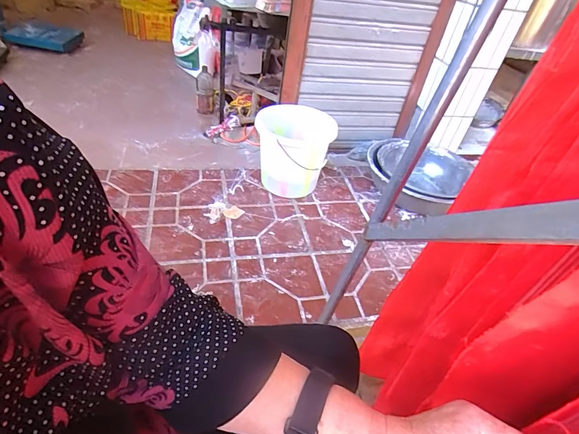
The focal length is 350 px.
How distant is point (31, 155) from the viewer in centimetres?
17.7

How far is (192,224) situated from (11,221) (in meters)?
1.29

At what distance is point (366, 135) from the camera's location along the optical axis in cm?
203.6

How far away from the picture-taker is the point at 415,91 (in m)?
1.93

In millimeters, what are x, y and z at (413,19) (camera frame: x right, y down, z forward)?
(575, -918, 1653)

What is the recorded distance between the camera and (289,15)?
5.379 ft

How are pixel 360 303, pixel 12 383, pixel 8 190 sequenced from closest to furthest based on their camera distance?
pixel 8 190, pixel 12 383, pixel 360 303

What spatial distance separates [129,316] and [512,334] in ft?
1.02

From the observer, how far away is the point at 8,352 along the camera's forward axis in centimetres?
19.2

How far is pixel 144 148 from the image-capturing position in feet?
6.18

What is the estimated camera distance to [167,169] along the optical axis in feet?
5.62

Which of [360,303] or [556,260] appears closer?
[556,260]

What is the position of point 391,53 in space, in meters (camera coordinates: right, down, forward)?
(0.510, -0.826, 1.789)

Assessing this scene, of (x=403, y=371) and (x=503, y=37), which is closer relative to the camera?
(x=403, y=371)

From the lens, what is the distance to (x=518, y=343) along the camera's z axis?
0.31 m

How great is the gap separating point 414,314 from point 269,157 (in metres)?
1.05

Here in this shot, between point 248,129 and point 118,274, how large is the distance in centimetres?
201.5

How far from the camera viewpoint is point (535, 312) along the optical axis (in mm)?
280

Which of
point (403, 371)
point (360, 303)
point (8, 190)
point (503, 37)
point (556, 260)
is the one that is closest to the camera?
point (8, 190)

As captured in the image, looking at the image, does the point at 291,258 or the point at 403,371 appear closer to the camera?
the point at 403,371

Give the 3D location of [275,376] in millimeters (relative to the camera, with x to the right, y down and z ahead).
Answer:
(-12, 139, 308)

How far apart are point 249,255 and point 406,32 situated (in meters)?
1.30

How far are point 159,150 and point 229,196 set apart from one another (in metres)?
0.56
